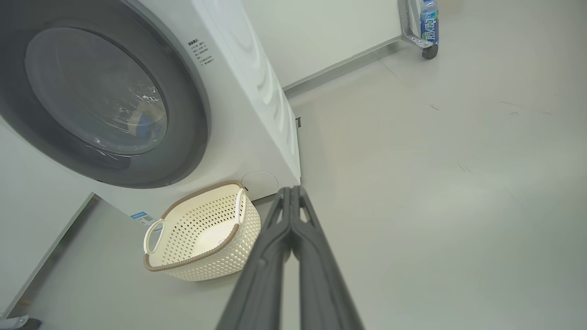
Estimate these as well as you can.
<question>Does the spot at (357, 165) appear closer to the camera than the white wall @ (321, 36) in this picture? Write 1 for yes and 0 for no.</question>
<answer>1</answer>
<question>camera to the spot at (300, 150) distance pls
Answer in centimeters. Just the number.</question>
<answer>90.5</answer>
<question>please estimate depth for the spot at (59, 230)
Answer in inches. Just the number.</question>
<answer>46.7</answer>
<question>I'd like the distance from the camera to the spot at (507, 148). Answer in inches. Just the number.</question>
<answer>21.9</answer>
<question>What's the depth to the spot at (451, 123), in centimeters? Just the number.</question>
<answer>68.6</answer>
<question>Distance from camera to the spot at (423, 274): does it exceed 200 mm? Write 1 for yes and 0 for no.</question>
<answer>1</answer>
